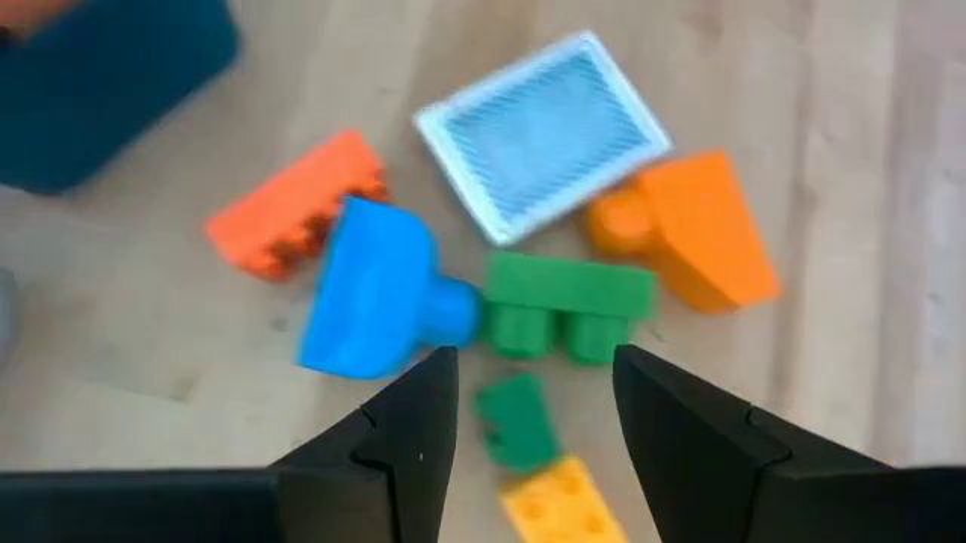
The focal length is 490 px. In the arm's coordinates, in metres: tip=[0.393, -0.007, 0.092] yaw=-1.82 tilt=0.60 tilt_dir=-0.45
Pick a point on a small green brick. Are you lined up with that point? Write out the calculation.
Small green brick: at (516, 423)
Spot straight below the gripper: (482, 376)
Gap right in the image ≈ 0.008 m
Gap up in the image ≈ -0.016 m
Image right, in the arm's axes = (cos(yaw), sin(yaw)) = (cos(-1.82), sin(-1.82)) = (-0.247, -0.969)
Image up, in the arm's axes = (-sin(yaw), cos(yaw)) = (0.969, -0.247)
Move = gap right * image right + gap up * image up = 0.008 * (-0.247, -0.969) + (-0.016) * (0.969, -0.247) = (-0.017, -0.004) m
New position = tip + move = (0.393, -0.007) + (-0.017, -0.004) = (0.376, -0.011) m
Distance to move = sqrt((-0.017)^2 + (-0.004)^2) = 0.017 m
Lined up (within 0.02 m)? 0.017 < 0.02, so yes
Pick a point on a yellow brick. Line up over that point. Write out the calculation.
Yellow brick: at (566, 506)
Spot straight below the gripper: (482, 376)
Gap right in the image ≈ 0.027 m
Gap up in the image ≈ -0.047 m
Image right, in the arm's axes = (cos(yaw), sin(yaw)) = (cos(-1.82), sin(-1.82)) = (-0.247, -0.969)
Image up, in the arm's axes = (-sin(yaw), cos(yaw)) = (0.969, -0.247)
Move = gap right * image right + gap up * image up = 0.027 * (-0.247, -0.969) + (-0.047) * (0.969, -0.247) = (-0.052, -0.015) m
New position = tip + move = (0.393, -0.007) + (-0.052, -0.015) = (0.341, -0.022) m
Distance to move = sqrt((-0.052)^2 + (-0.015)^2) = 0.054 m
Lined up before moving (within 0.02 m)? 0.054 >= 0.02, so no
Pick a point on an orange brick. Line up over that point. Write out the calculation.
Orange brick: at (295, 219)
Spot straight below the gripper: (482, 376)
Gap right in the image ≈ -0.072 m
Gap up in the image ≈ 0.054 m
Image right, in the arm's axes = (cos(yaw), sin(yaw)) = (cos(-1.82), sin(-1.82)) = (-0.247, -0.969)
Image up, in the arm's axes = (-sin(yaw), cos(yaw)) = (0.969, -0.247)
Move = gap right * image right + gap up * image up = -0.072 * (-0.247, -0.969) + 0.054 * (0.969, -0.247) = (0.070, 0.056) m
New position = tip + move = (0.393, -0.007) + (0.070, 0.056) = (0.463, 0.049) m
Distance to move = sqrt(0.070^2 + 0.056^2) = 0.090 m
Lined up before moving (within 0.02 m)? 0.090 >= 0.02, so no
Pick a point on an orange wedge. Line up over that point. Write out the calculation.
Orange wedge: at (695, 227)
Spot straight below the gripper: (482, 376)
Gap right in the image ≈ 0.079 m
Gap up in the image ≈ 0.055 m
Image right, in the arm's axes = (cos(yaw), sin(yaw)) = (cos(-1.82), sin(-1.82)) = (-0.247, -0.969)
Image up, in the arm's axes = (-sin(yaw), cos(yaw)) = (0.969, -0.247)
Move = gap right * image right + gap up * image up = 0.079 * (-0.247, -0.969) + 0.055 * (0.969, -0.247) = (0.034, -0.090) m
New position = tip + move = (0.393, -0.007) + (0.034, -0.090) = (0.427, -0.097) m
Distance to move = sqrt(0.034^2 + (-0.090)^2) = 0.096 m
Lined up before moving (within 0.02 m)? 0.096 >= 0.02, so no
